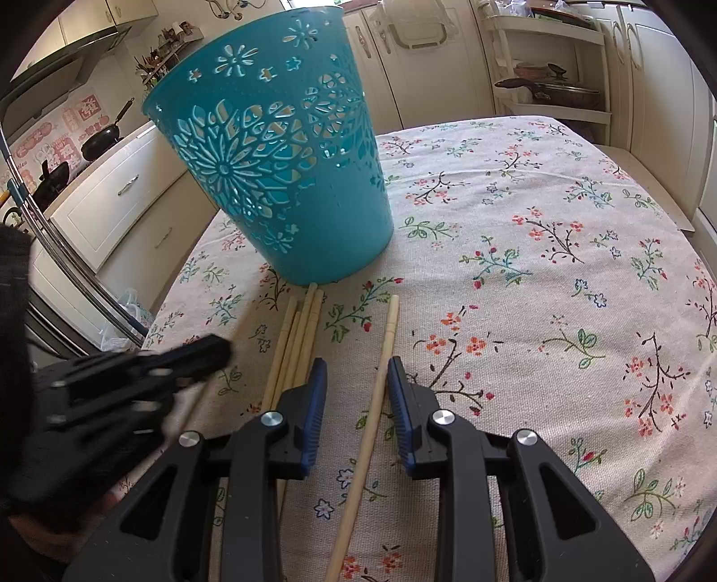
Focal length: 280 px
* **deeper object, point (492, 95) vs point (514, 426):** Point (492, 95)
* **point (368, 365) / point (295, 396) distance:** 4.9 centimetres
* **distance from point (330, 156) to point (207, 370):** 12.5 centimetres
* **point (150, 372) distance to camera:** 10.2 centimetres
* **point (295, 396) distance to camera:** 9.5 centimetres
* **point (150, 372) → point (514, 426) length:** 16.5 centimetres
